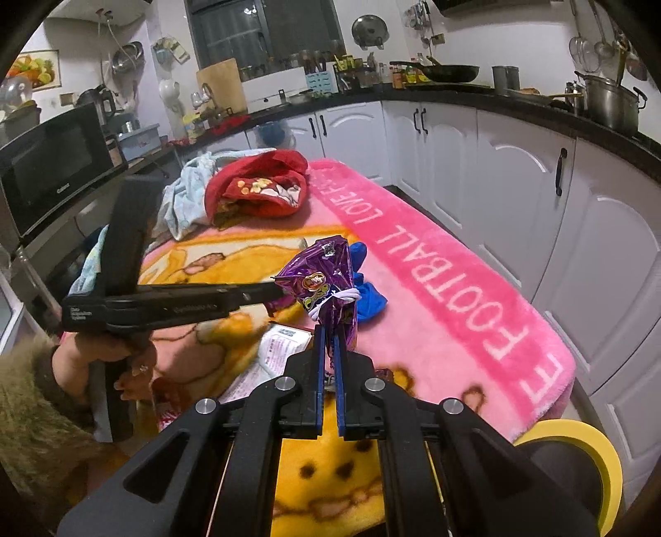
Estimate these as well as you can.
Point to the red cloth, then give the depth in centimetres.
260,185, 39.8 centimetres
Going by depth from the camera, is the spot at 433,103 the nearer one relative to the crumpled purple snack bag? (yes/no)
No
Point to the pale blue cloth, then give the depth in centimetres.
185,194, 48.8 centimetres
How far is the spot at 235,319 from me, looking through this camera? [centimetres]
28.0
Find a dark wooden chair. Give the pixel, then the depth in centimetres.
Not in view
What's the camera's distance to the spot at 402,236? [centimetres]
34.2
